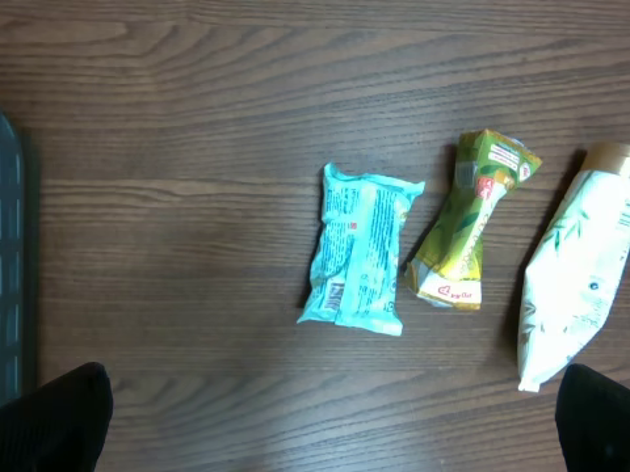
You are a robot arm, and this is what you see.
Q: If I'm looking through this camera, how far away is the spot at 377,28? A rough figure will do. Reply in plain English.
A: The z-distance from the camera to the spot at 377,28 is 0.35 metres.
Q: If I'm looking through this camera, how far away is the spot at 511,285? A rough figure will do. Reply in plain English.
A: The z-distance from the camera to the spot at 511,285 is 0.36 metres.
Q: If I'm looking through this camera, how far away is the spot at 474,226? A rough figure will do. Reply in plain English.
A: The z-distance from the camera to the spot at 474,226 is 0.29 metres.
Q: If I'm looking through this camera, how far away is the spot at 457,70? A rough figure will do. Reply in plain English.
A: The z-distance from the camera to the spot at 457,70 is 0.35 metres.
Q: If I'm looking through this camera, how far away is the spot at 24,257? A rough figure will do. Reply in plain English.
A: The z-distance from the camera to the spot at 24,257 is 0.31 metres.
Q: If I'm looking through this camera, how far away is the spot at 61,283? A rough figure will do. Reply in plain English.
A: The z-distance from the camera to the spot at 61,283 is 0.35 metres.
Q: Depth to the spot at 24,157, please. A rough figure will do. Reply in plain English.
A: The camera is separated from the spot at 24,157 by 0.31 metres.
